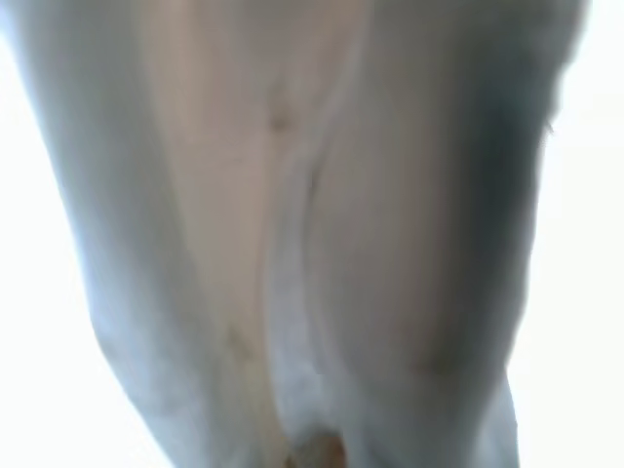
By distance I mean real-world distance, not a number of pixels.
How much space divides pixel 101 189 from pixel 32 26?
0.053 meters

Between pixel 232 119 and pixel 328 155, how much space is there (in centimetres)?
3.5

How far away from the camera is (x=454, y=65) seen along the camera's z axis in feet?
0.457

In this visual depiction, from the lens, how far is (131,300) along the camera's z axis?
0.389ft

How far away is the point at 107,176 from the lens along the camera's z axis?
0.119m

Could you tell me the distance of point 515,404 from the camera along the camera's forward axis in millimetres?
163

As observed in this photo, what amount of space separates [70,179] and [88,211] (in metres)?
0.011

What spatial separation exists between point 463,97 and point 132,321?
0.138 m

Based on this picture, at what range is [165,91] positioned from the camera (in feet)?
0.413

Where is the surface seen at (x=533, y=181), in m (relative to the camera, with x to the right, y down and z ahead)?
(0.094, -0.022, 0.160)

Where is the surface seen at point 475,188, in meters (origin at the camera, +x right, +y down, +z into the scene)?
(0.063, -0.017, 0.145)

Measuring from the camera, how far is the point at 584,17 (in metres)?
0.158

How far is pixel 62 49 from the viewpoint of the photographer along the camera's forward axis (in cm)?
11.7

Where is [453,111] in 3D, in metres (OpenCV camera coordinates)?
(0.053, -0.044, 0.139)

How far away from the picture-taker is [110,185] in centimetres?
11.9

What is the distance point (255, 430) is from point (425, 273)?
77 millimetres

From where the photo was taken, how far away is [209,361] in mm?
121

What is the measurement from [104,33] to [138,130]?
33 millimetres
